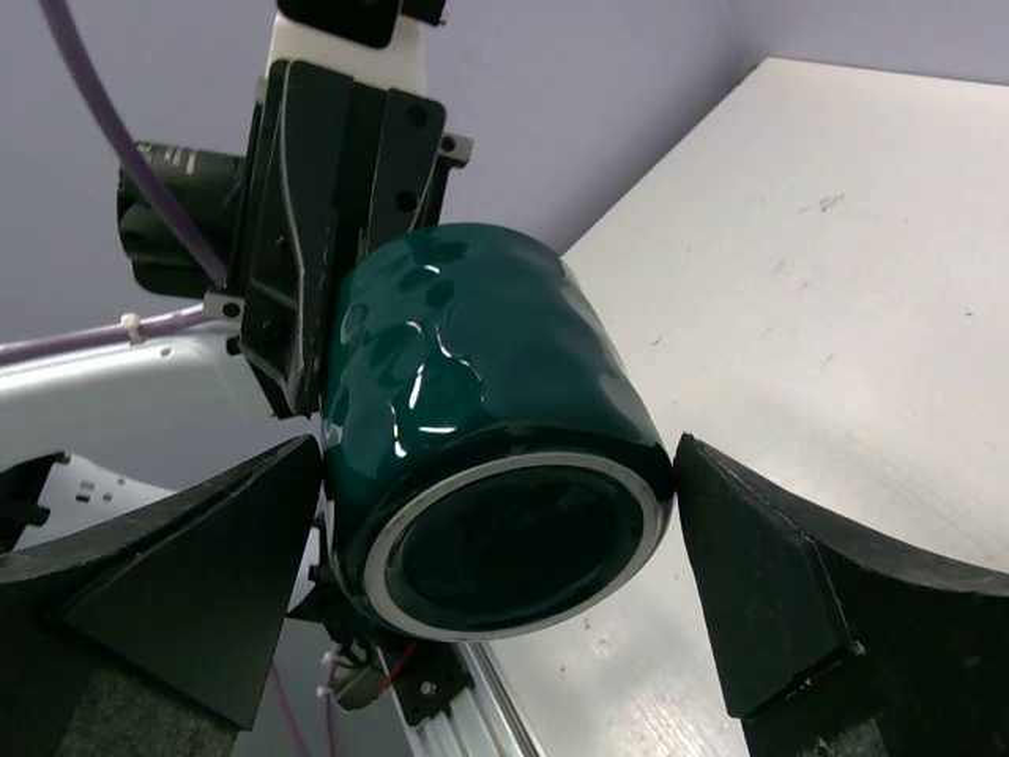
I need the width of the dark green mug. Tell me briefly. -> Around 7.3 cm across.
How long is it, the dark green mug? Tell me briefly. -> around 10.9 cm
